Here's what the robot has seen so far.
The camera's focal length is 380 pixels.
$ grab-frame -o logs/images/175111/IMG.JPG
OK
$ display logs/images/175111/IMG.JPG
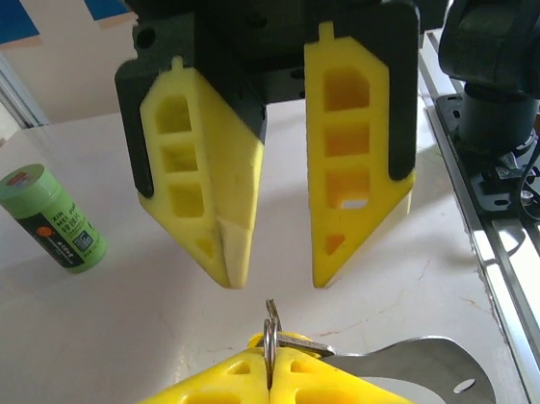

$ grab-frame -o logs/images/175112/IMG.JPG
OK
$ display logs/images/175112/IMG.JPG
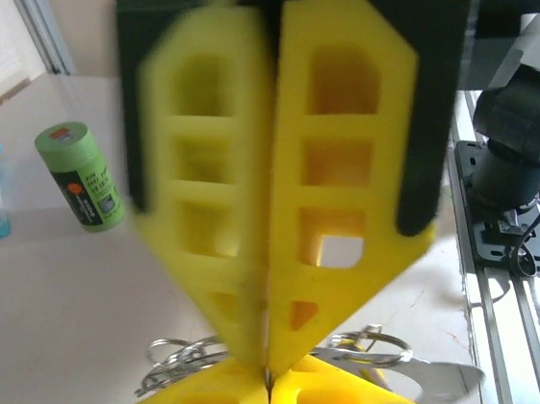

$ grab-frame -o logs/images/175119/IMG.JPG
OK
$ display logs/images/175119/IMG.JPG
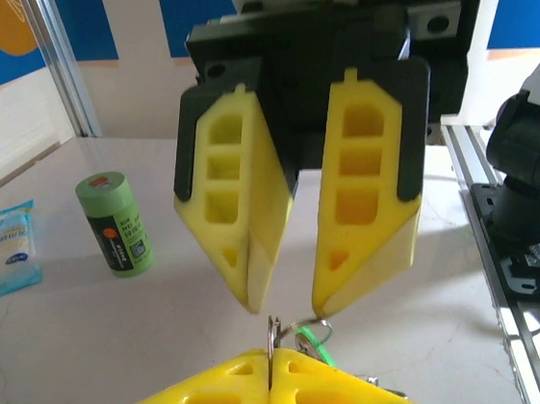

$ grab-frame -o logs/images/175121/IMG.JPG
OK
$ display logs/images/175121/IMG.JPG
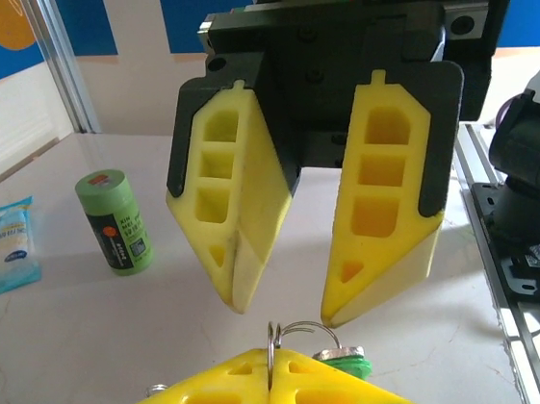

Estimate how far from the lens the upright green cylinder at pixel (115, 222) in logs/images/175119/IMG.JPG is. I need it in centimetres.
around 37.6 cm

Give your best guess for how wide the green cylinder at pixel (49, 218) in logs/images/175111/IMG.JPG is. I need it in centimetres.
around 5.0 cm

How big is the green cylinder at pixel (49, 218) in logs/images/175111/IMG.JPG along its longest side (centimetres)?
around 11.6 cm

